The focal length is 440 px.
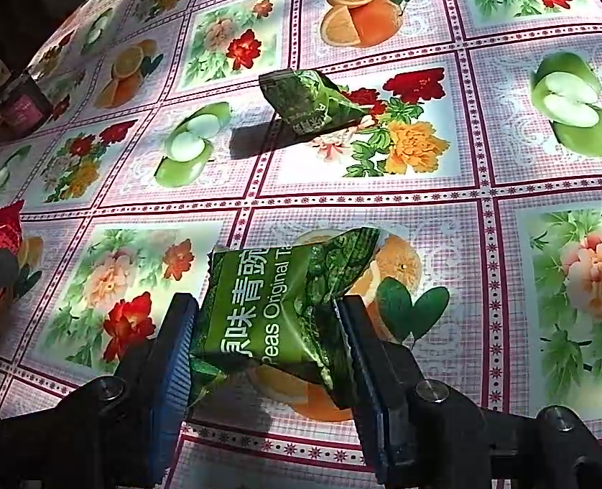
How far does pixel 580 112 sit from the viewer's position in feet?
0.68

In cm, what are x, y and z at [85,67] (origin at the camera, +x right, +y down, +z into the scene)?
(-25.7, -20.7, 45.1)

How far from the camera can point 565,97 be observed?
217 mm

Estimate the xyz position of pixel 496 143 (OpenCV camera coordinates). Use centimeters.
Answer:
(10.4, -5.0, 21.3)

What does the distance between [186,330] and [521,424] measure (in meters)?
0.08

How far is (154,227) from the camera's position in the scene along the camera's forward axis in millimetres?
252

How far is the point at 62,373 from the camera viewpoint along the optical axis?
0.20 meters

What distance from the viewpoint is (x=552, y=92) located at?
0.728 feet

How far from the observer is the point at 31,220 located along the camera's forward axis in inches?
12.15

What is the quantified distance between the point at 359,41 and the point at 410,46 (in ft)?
0.13

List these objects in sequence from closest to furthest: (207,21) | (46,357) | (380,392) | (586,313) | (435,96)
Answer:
1. (380,392)
2. (586,313)
3. (46,357)
4. (435,96)
5. (207,21)

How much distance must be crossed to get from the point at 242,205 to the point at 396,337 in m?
0.12

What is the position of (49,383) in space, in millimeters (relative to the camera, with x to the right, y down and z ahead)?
(-132, 79, 202)

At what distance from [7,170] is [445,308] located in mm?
434

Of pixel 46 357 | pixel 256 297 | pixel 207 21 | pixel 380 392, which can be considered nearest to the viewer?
pixel 380 392

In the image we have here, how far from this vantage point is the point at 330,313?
106mm

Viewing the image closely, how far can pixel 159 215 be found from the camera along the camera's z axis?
0.843 feet

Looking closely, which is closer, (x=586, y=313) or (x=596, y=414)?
(x=596, y=414)

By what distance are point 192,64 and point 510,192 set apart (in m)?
0.29

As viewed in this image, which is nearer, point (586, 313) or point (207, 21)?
point (586, 313)

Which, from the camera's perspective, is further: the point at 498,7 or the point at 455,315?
the point at 498,7

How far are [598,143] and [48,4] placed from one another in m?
3.20

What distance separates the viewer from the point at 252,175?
253mm
